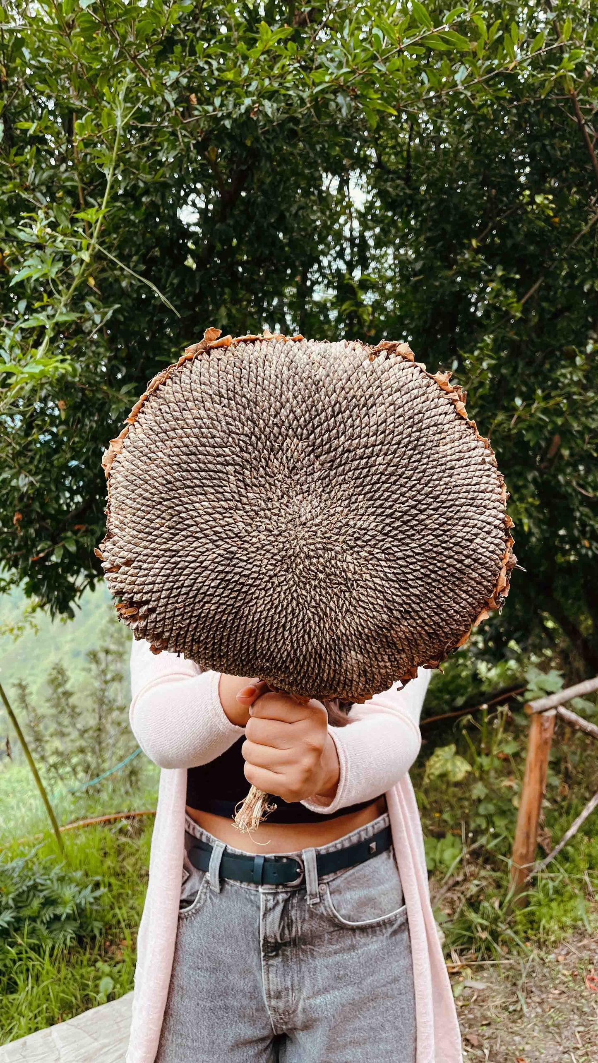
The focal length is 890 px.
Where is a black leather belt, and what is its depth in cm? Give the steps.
Location: (287, 865)
Endpoints: (194, 865), (390, 846)
Size in the image = sqrt((390 - 194)**2 + (865 - 846)**2) = 197 px
True size ~ 28.4 cm
Distance = focal length * true size / size in the image = 890 * 28.4 / 197 = 128.3 cm
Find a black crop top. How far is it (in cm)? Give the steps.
Location: (235, 787)
Endpoints: (188, 776), (369, 804)
Size in the image = sqrt((369 - 188)**2 + (804 - 776)**2) = 183 px
True size ~ 27.5 cm
Distance = focal length * true size / size in the image = 890 * 27.5 / 183 = 133.7 cm
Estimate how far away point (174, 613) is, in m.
0.95
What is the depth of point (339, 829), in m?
1.33
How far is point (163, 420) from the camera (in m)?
0.97
